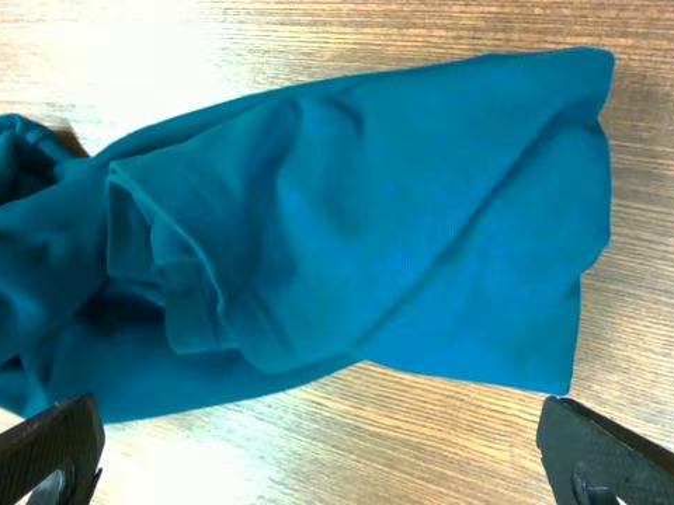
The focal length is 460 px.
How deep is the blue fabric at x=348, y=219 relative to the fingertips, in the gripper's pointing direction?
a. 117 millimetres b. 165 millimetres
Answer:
a
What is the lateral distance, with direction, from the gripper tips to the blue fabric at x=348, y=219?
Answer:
8 millimetres to the right
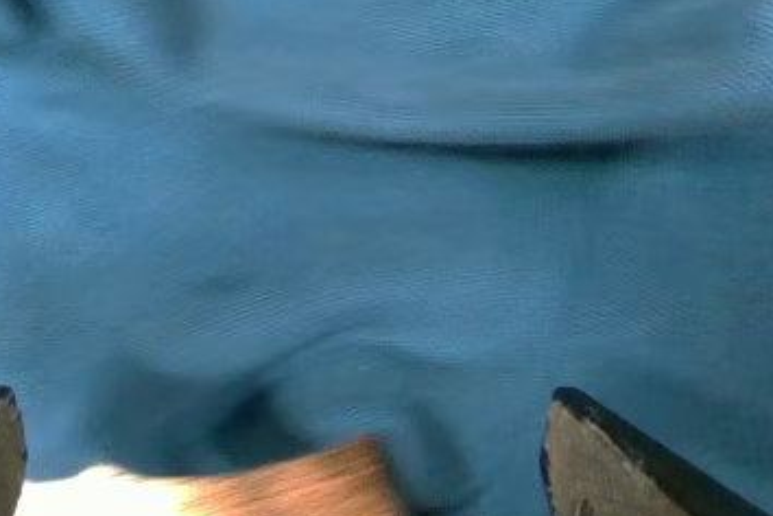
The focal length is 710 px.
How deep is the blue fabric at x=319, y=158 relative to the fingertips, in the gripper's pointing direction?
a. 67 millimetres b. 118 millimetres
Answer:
a
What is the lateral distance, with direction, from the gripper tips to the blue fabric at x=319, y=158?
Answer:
7 millimetres to the right
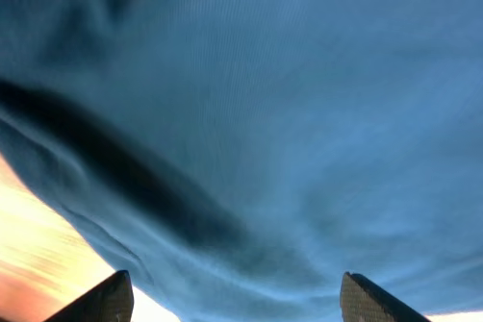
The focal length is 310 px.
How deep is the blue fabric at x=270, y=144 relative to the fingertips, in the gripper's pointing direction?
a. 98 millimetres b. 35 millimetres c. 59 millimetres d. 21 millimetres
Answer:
c
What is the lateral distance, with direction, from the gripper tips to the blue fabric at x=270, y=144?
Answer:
12 millimetres to the right
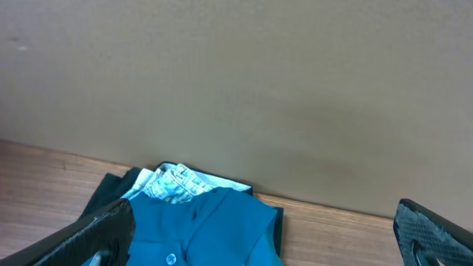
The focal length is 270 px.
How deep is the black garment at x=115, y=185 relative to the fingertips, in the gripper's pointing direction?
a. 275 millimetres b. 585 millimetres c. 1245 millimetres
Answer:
a
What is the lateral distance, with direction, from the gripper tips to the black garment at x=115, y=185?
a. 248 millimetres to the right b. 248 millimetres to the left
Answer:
b
